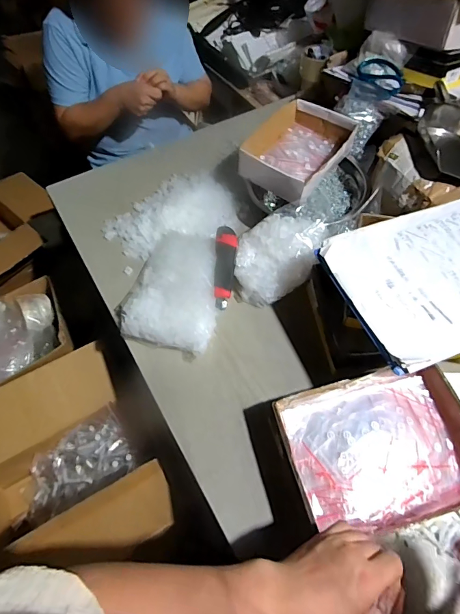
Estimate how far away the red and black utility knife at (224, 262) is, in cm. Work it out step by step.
Edge pixels: (226, 226), (223, 309)
True size parallel to the image plane ≈ 14.8 cm
Size in pixels = √((226 - 223)² + (309 - 226)²) = 83 px
Focal length ≈ 390 px
Distance from the camera = focal length · true size / size in pixels = 390 · 14.8 / 83 = 69.5 cm
